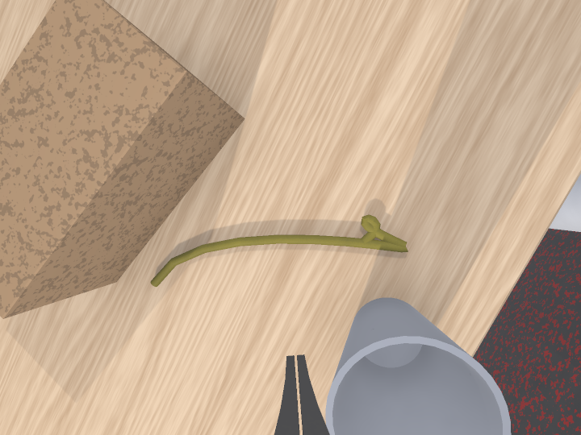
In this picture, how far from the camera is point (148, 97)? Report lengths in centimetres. 17.0 cm
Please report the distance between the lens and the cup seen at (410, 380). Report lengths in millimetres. 223 mm
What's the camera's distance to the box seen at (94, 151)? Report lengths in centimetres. 17.6 cm
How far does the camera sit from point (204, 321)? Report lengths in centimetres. 27.0 cm
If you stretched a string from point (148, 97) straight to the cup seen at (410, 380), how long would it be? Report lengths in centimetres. 22.4 cm
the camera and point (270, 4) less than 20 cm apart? No
